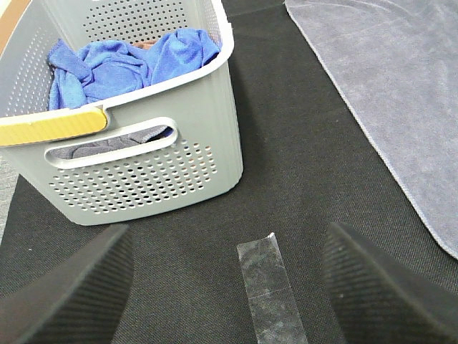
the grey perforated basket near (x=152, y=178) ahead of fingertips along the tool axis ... 239 millimetres
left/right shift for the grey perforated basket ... 76 millimetres left
